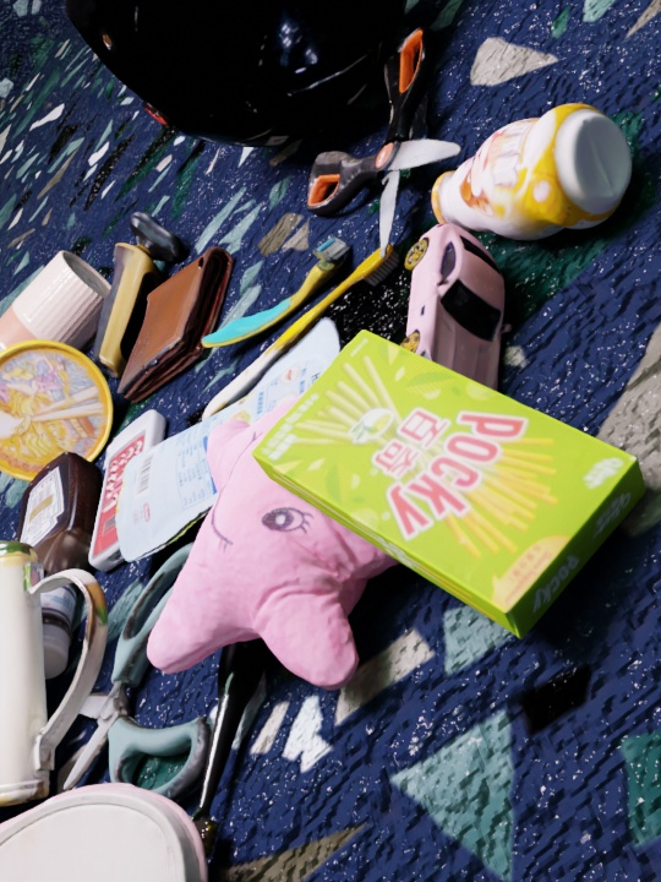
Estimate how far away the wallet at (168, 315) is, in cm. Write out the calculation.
Edges: (224, 249), (124, 398)
Actual size ≈ 15.0 cm
Size in the image = √((224 − 124)² + (398 − 249)²) = 179 px
Focal length ≈ 1120 px
Distance = focal length × actual size ÷ size in the image = 1120 × 15.0 ÷ 179 = 93.9 cm
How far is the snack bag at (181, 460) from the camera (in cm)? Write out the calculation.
Edges: (116, 531), (341, 346)
Actual size ≈ 18.8 cm
Size in the image = √((341 − 116)² + (531 − 346)²) = 291 px
Distance = focal length × actual size ÷ size in the image = 1120 × 18.8 ÷ 291 = 72.4 cm
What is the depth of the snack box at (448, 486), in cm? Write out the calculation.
Edges: (313, 384), (590, 558)
Actual size ≈ 14.3 cm
Size in the image = √((590 − 313)² + (558 − 384)²) = 327 px
Distance = focal length × actual size ÷ size in the image = 1120 × 14.3 ÷ 327 = 49.0 cm
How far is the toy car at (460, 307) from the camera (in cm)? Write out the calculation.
Edges: (455, 224), (452, 370)
Actual size ≈ 7.6 cm
Size in the image = √((455 − 452)² + (370 − 224)²) = 146 px
Distance = focal length × actual size ÷ size in the image = 1120 × 7.6 ÷ 146 = 58.3 cm
